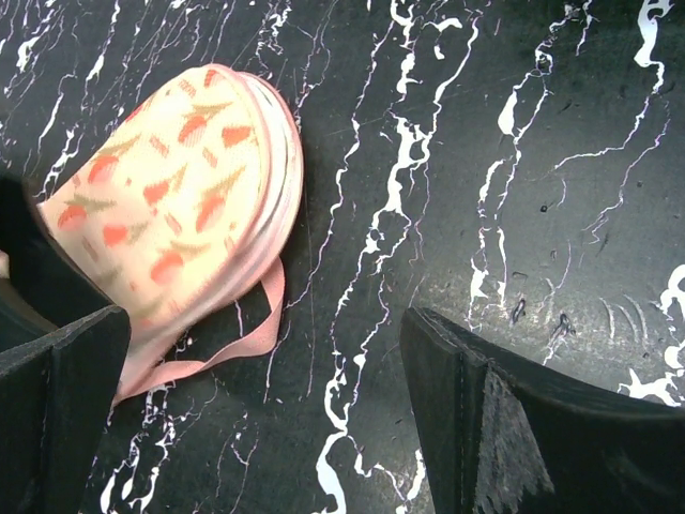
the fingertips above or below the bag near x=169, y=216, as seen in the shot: below
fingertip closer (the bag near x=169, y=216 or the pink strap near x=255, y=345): the pink strap
